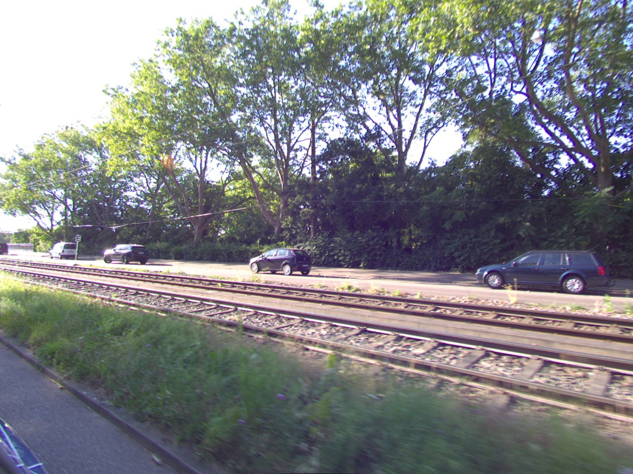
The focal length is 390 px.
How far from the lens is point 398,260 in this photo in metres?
23.8

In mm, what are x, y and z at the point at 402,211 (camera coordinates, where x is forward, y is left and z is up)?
(25661, -5607, 1592)

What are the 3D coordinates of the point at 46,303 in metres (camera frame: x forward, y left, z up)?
(7.32, 5.01, -1.21)

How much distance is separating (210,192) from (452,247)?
29814mm

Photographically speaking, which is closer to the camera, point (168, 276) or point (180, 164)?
point (168, 276)

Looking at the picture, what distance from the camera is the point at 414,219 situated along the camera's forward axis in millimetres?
23105

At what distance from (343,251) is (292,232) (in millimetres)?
6739

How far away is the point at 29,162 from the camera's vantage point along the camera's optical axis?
179 ft

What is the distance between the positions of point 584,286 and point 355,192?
13.0 metres

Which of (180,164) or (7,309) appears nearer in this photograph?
(7,309)

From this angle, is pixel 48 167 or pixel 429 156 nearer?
pixel 429 156

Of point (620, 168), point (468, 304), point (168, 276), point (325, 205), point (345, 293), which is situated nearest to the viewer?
point (468, 304)

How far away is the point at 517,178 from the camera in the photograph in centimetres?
1997

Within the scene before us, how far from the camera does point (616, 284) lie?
43.4 feet

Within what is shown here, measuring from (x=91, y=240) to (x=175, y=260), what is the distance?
67.3ft

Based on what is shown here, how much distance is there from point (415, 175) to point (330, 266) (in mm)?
8106

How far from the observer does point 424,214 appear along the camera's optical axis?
2246 centimetres

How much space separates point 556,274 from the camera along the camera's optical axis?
539 inches

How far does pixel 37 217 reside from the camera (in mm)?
64223

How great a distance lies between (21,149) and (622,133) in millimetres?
67071

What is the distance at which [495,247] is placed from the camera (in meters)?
20.0

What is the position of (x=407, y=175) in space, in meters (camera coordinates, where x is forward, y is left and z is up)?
(23.67, -5.47, 3.58)

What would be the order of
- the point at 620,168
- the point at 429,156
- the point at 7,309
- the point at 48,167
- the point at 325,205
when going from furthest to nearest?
the point at 48,167 > the point at 429,156 > the point at 325,205 > the point at 620,168 > the point at 7,309
